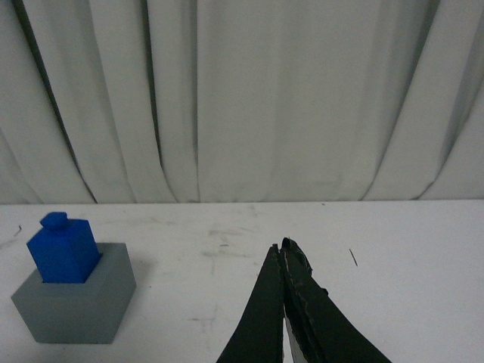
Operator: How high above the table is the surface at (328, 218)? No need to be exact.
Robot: Its height is 0 inches.
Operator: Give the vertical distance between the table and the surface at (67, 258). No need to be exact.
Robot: Its height is 5 inches.
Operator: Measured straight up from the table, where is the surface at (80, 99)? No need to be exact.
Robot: It's 9 inches up.
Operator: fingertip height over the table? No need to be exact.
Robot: The drop is 11 inches.
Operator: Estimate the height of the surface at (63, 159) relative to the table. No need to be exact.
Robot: It's 4 inches up.
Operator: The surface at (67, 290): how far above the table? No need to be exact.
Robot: It's 3 inches up.
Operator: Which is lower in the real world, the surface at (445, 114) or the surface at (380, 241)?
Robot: The surface at (380, 241) is lower.
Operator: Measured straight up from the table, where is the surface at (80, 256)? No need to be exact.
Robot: It's 4 inches up.
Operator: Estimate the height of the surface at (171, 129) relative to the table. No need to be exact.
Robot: It's 7 inches up.
